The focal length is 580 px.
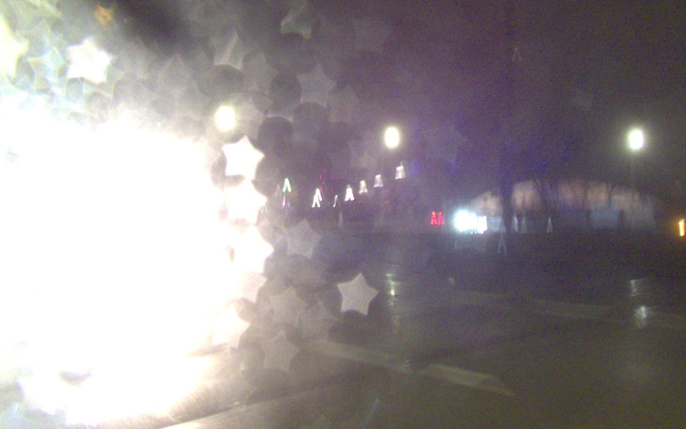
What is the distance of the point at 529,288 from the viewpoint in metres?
11.3

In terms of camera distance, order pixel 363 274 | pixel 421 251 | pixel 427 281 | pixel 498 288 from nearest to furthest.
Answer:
pixel 498 288 < pixel 427 281 < pixel 363 274 < pixel 421 251

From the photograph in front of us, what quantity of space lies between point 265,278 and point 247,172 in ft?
109

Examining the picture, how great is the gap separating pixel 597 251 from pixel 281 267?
11.4 m

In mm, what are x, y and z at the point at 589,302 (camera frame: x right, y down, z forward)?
(3838, 1333, 9716)

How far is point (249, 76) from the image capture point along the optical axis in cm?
229

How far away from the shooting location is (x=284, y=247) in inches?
915

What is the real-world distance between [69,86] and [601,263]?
16.2 metres

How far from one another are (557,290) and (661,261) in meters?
8.33

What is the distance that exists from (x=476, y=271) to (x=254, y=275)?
17.3 feet

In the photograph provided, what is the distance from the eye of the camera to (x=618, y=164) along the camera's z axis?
83745 mm

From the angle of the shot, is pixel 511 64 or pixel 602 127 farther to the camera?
pixel 602 127

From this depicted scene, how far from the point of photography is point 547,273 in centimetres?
1396

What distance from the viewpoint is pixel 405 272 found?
1388cm

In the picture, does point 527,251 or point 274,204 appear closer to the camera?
point 527,251

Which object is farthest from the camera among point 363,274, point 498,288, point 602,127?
point 602,127

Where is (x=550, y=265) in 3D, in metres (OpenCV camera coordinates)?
(5.21, 1.24, 15.59)

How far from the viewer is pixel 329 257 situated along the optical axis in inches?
701

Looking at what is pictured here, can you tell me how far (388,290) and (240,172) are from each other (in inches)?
1393

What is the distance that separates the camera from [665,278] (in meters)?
13.1

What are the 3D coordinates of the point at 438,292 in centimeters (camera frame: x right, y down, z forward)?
(166, 133, 1066)

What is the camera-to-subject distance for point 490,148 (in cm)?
1705

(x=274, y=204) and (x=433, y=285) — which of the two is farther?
(x=274, y=204)
